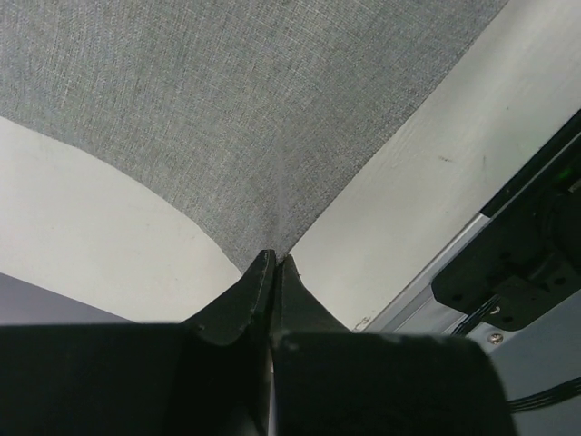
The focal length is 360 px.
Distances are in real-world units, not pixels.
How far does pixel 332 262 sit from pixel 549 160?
0.414 ft

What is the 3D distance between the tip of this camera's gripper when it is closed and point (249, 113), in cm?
7.7

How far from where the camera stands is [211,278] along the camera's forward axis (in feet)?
0.810

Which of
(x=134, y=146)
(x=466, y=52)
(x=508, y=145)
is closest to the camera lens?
(x=466, y=52)

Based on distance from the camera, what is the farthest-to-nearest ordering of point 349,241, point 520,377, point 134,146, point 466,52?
point 520,377, point 349,241, point 134,146, point 466,52

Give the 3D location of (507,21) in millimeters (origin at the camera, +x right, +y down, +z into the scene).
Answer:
(87, -80, 140)

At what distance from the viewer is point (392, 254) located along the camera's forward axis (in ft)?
0.712

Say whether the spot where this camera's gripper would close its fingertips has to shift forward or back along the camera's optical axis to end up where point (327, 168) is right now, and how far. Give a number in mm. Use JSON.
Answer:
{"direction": "forward", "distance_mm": 21}

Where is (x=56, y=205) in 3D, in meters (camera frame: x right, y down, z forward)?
(-0.148, -0.010, 0.225)

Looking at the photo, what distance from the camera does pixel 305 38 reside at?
0.503 feet

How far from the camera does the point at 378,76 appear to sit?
0.157m

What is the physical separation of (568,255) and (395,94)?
4.56 inches

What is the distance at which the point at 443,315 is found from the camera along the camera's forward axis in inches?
9.60

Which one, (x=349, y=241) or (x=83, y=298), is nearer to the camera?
(x=349, y=241)

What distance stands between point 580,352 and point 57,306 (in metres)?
0.392

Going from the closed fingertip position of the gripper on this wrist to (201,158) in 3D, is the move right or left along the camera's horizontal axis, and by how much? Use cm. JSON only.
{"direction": "left", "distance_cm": 4.2}

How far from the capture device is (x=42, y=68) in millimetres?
174

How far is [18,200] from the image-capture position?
22.6 cm

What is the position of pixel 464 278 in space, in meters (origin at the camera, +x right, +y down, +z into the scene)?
(0.108, 0.035, 0.218)

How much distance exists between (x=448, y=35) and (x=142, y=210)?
0.185 metres

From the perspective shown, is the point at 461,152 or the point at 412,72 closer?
the point at 412,72

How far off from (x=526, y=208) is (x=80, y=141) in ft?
0.796

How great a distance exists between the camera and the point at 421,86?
156mm

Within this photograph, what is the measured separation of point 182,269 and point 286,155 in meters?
0.116

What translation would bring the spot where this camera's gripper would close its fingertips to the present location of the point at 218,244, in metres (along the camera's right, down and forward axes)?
(-0.039, -0.003, 0.076)

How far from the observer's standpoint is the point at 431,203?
0.193 meters
